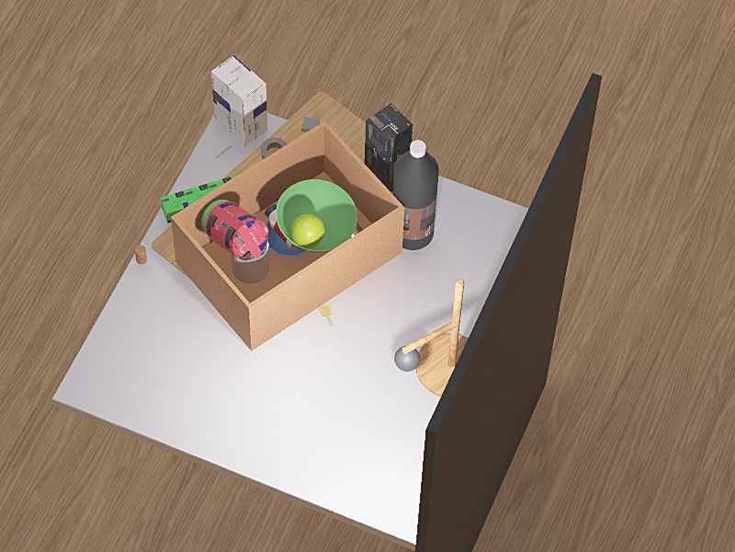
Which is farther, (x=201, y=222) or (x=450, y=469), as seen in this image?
(x=201, y=222)

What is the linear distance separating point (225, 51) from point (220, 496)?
4.089ft

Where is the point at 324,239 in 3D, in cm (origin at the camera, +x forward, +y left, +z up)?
(443.5, 8.6, 7.3)

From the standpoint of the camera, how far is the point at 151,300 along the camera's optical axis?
444.7 cm

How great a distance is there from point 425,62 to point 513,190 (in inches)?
17.40

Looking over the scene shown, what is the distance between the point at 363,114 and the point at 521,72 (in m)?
0.425

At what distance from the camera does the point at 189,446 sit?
4.281 metres

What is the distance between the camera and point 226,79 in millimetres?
4522

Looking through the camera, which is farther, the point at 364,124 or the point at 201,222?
the point at 364,124

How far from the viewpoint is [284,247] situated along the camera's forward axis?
4.504 m

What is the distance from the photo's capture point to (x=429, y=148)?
216.87 inches

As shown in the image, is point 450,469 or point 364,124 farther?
point 364,124

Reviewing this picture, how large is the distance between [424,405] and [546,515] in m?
0.781

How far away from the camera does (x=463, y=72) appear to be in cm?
563.0

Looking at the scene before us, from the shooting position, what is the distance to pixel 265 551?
494.4 centimetres

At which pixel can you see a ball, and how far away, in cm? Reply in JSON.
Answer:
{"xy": [407, 360], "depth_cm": 416.5}

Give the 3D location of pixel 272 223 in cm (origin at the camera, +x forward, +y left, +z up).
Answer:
(447.9, 19.3, 10.7)

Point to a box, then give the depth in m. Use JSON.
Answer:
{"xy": [240, 100], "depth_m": 4.510}

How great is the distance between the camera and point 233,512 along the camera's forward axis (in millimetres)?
4991
